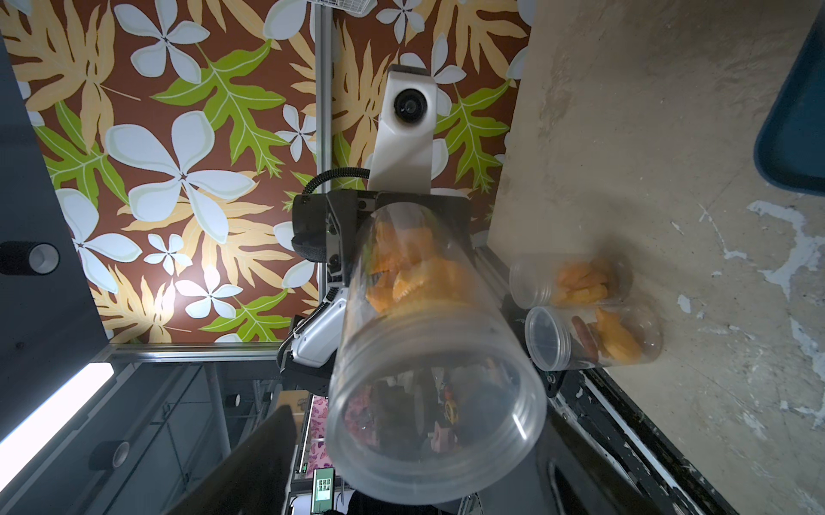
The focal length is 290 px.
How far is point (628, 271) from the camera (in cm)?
35.0
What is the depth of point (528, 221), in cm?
56.0
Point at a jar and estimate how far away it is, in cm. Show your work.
Location: (585, 337)
Edge pixels: (592, 306), (594, 367)
Size in the image = √((594 - 592)² + (367 - 306)²) = 61 px
True size ≈ 6.5 cm
Depth = focal length × true size / size in the image = 290 × 6.5 / 61 = 30.9 cm
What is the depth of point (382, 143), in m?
0.203
